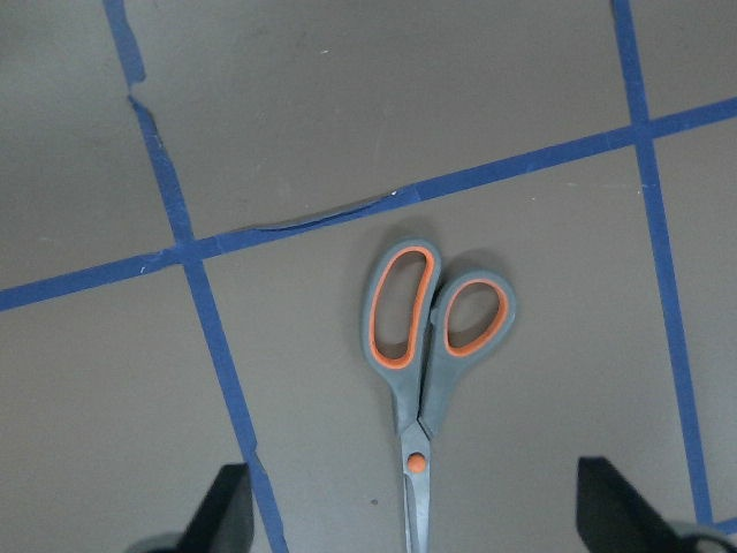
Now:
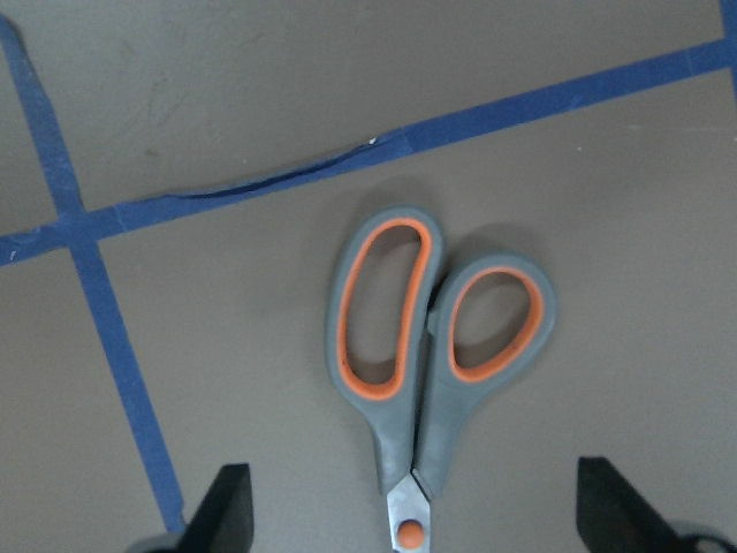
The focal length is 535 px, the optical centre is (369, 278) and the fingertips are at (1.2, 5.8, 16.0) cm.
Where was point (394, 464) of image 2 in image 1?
[406, 413]
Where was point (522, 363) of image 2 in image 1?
[493, 344]
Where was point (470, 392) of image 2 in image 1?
[458, 364]
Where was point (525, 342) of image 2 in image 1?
[496, 330]
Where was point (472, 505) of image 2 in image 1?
[459, 443]
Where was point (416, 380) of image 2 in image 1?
[422, 356]
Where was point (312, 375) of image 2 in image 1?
[350, 352]
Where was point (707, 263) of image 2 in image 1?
[621, 277]
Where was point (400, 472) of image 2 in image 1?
[410, 419]
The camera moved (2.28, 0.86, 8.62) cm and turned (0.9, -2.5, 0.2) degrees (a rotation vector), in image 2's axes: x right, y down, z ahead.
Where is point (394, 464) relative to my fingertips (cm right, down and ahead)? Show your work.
Same point in image 1: (406, 413)
Lens distortion: small
With the camera's turn undone = (406, 413) rotated by (-0.9, 2.5, -0.2) degrees = (430, 422)
Shift in y = 422 - 464 = -42 px
Pixels from centre = 422 - 278 = 144 px
Depth = (focal length · move down - pixels from centre · move ahead) / shift = (535 · 0.86 - 144 · 8.62) / (-42) = (460.1 - 1241.28) / (-42) = -781.18 / (-42) = 18.6 cm
Right of the camera = (x - centre x) · depth / focal length = (394 - 369) · 18.6 / 535 = 0.9 cm
Down from the camera = (y - centre y) · depth / focal length = (464 - 278) · 18.6 / 535 = 6.5 cm
Offset = (right, down, depth) - fingertips = (0.9, 6.5, 18.6) - (1.2, 5.8, 16.0) = (-0.3, 0.7, 2.6) cm
Between the fingers? no
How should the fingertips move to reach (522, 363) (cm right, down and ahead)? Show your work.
Same point in image 1: (493, 344)
Lens distortion: small
With the camera's turn undone = (493, 344) rotated by (-0.9, 2.5, -0.2) degrees = (518, 353)
Shift in y = 353 - 363 = -10 px
Pixels from centre = 353 - 278 = 75 px
Depth = (focal length · move down - pixels from centre · move ahead) / shift = (535 · 0.86 - 75 · 8.62) / (-10) = (460.1 - 646.5) / (-10) = -186.4 / (-10) = 18.6 cm
Right of the camera = (x - centre x) · depth / focal length = (522 - 369) · 18.6 / 535 = 5.3 cm
Down from the camera = (y - centre y) · depth / focal length = (363 - 278) · 18.6 / 535 = 3.0 cm
Offset = (right, down, depth) - fingertips = (5.3, 3.0, 18.6) - (1.2, 5.8, 16.0) = (4.1, -2.8, 2.6) cm
Between the fingers? no
